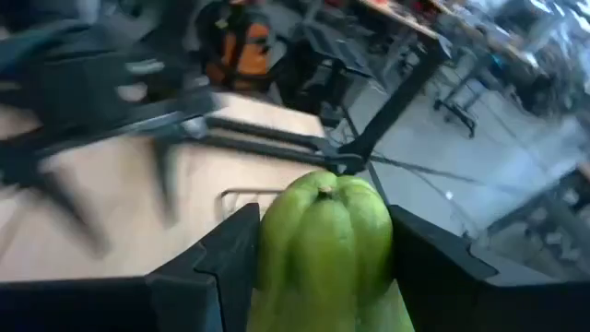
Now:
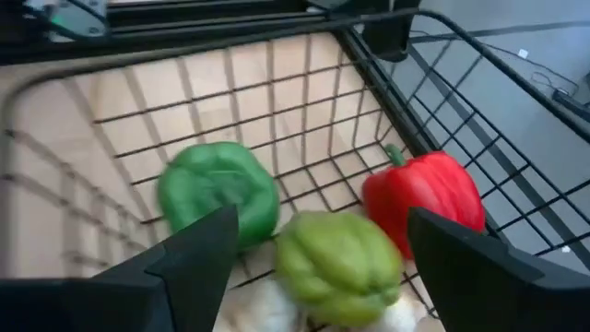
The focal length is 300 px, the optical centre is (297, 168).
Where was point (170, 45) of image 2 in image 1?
[234, 148]
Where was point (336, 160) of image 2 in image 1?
hidden
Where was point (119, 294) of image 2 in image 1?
on the gripper
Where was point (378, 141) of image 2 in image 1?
hidden
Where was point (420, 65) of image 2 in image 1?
[373, 179]
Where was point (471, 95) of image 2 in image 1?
hidden
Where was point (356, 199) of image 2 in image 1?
hidden
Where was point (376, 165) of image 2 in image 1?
hidden
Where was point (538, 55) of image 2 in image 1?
[459, 200]
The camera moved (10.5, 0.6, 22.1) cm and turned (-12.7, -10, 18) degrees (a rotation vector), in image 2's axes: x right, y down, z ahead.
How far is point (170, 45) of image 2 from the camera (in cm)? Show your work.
Match in image 1: (234, 148)
Lens distortion: small
Without the rotation = (234, 148) rotated by (12.7, 10, -18) degrees = (272, 94)
Disparity in x = 272 − 170 = 102 px
Pixels from centre = 272 − 297 = -25 px
Depth = (focal length × move right − pixels from centre × move ahead) / disparity = (300 × 10.5 − (-25) × 22.1) / 102 = (3150 − (-552.5)) / 102 = 3702.5 / 102 = 36.3 cm
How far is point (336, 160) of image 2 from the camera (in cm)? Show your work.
Match in image 1: hidden, so can't triangulate
Estimated depth ≈ 29.2 cm
